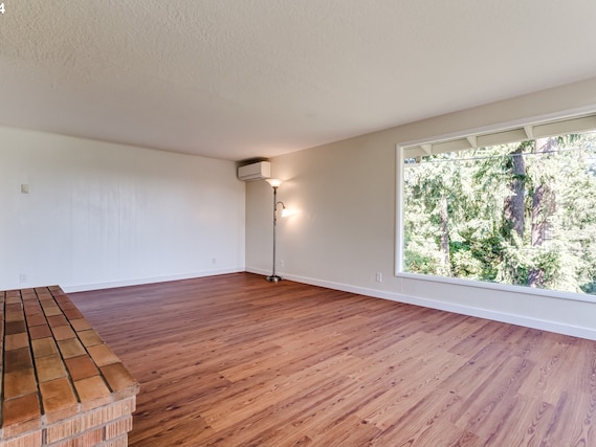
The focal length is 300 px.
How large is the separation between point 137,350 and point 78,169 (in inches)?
134

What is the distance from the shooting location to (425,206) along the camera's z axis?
4124 millimetres

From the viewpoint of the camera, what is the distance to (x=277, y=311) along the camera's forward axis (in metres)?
3.68

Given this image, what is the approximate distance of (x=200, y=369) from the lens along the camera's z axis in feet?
7.23

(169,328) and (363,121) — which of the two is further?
(363,121)

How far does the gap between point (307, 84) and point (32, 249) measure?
170 inches

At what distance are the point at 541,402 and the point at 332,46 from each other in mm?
2704

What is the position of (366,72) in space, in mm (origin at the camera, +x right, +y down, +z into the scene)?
(586, -1303, 2637)

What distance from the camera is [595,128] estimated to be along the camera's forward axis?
2941mm

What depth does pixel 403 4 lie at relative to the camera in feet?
5.98

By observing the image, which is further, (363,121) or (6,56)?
(363,121)

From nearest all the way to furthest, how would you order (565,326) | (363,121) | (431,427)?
(431,427), (565,326), (363,121)

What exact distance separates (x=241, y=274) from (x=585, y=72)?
18.3 feet

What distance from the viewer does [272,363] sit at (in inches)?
90.9

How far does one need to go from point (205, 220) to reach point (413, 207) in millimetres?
3842

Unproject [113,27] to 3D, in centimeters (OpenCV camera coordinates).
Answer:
(-123, -130, 200)

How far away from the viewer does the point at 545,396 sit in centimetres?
194

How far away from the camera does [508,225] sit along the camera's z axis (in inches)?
137

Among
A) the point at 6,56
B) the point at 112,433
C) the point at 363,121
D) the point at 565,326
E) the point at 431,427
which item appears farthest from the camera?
the point at 363,121

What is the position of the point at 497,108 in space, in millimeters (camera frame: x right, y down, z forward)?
(2161, -1253, 3346)

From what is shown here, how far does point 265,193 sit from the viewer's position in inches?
243

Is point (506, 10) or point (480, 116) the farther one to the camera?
point (480, 116)

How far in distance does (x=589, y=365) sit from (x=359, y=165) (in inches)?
127
